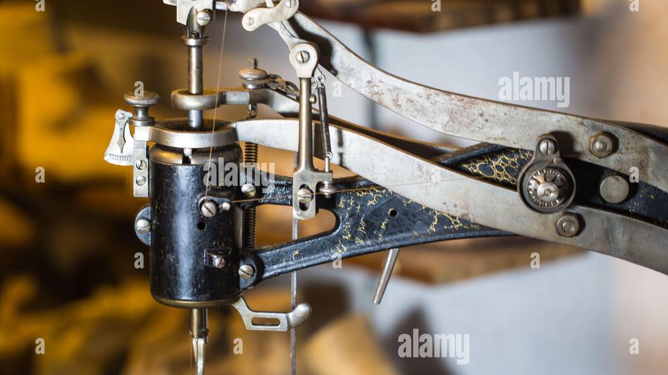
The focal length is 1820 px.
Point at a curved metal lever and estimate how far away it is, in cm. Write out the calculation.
Position in the image: (276, 316)
Opposite edges: (239, 314), (309, 316)
Apparent size = √((309 - 239)² + (316 - 314)²) = 70 px
Physical size ≈ 3.8 cm
Distance from the camera = focal length · physical size / apparent size = 1820 · 3.8 / 70 = 98.8 cm
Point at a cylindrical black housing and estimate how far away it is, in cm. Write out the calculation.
Position in the image: (193, 230)
Opposite edges: (195, 150), (195, 306)
Apparent size = 306 - 150 = 156 px
Physical size ≈ 8.1 cm
Distance from the camera = focal length · physical size / apparent size = 1820 · 8.1 / 156 = 94.5 cm
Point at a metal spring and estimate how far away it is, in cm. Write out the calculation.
Position in the image: (249, 209)
Opposite edges: (248, 248), (251, 142)
Apparent size = √((251 - 248)² + (248 - 142)²) = 106 px
Physical size ≈ 5.6 cm
Distance from the camera = focal length · physical size / apparent size = 1820 · 5.6 / 106 = 96.2 cm
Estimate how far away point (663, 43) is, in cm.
136.9
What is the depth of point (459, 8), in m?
1.273
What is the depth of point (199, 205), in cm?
93.2
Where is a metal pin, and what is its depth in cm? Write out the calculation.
Position in the image: (385, 275)
Opposite edges: (375, 304), (395, 248)
Apparent size = √((395 - 375)² + (304 - 248)²) = 59 px
Physical size ≈ 3.1 cm
Distance from the camera = focal length · physical size / apparent size = 1820 · 3.1 / 59 = 95.6 cm
